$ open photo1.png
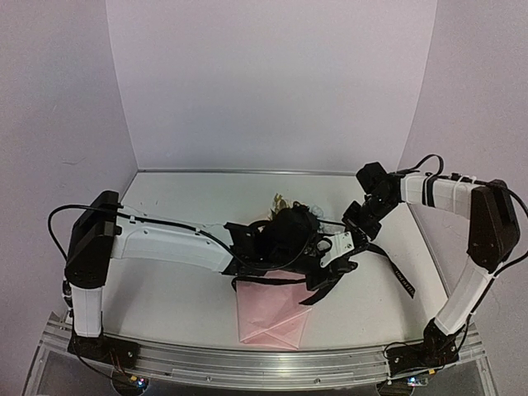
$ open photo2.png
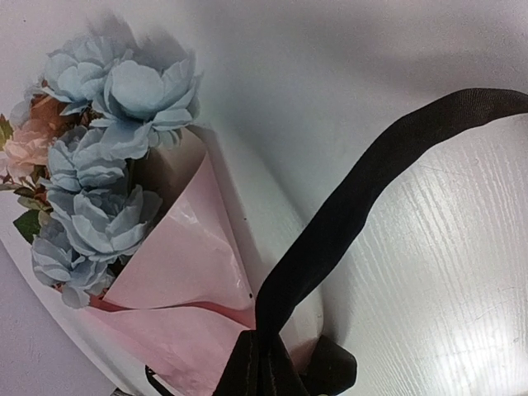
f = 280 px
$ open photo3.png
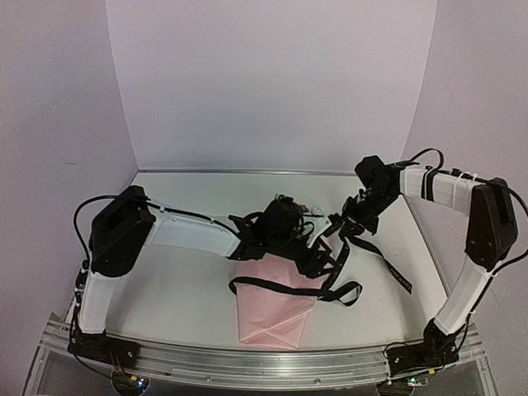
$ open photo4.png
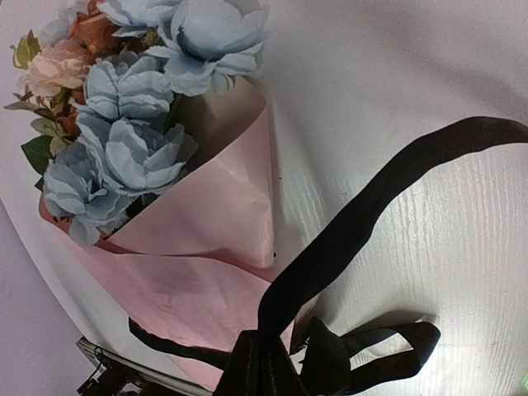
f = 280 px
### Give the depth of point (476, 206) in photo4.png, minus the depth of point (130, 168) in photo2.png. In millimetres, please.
-35

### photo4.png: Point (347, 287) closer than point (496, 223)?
no

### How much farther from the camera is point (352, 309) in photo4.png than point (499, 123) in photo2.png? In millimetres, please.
103

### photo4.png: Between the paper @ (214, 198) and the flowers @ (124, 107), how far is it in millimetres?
72

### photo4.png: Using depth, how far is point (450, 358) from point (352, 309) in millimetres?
110

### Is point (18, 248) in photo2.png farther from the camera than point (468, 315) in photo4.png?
yes

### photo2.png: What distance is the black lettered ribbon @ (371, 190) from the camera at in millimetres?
137

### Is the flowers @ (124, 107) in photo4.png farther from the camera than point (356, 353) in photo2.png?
no

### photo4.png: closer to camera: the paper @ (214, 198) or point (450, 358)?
paper @ (214, 198)

